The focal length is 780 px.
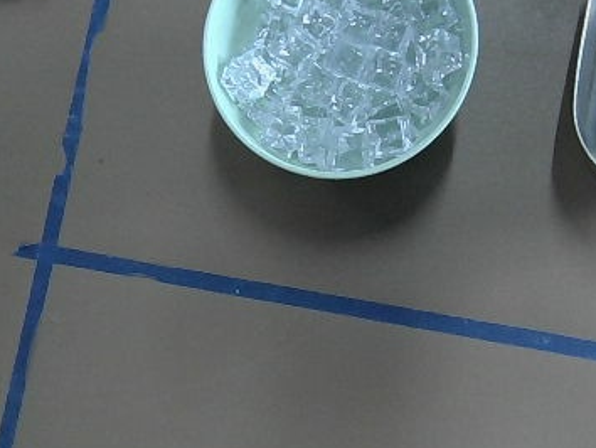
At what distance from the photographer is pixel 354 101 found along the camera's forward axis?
40.0 centimetres

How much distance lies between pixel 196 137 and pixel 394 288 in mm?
142

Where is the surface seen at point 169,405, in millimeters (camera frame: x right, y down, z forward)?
(-71, 100, 432)

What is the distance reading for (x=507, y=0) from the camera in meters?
0.432

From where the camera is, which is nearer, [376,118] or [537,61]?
[376,118]

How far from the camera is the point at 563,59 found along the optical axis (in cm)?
42.2

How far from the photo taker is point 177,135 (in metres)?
0.454

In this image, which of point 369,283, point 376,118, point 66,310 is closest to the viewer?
point 376,118

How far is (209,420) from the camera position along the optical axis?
427 mm

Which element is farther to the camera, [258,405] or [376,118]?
[258,405]

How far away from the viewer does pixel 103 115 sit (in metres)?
0.464

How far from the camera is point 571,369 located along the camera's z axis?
15.63 inches

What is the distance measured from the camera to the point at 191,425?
0.429 m

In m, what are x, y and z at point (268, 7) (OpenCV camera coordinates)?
(-0.015, -0.111, 0.411)

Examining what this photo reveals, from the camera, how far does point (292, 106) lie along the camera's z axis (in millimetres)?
404

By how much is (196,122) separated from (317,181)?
0.257ft

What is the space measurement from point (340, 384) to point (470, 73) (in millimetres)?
176

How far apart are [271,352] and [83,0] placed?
23.5 cm

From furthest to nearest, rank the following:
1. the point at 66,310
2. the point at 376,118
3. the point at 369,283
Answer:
the point at 66,310 → the point at 369,283 → the point at 376,118

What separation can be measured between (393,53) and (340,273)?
0.120 meters

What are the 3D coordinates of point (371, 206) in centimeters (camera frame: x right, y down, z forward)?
(4.1, -1.0, 42.9)

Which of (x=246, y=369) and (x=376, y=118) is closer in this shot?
(x=376, y=118)

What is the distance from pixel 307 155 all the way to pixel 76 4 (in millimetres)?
181
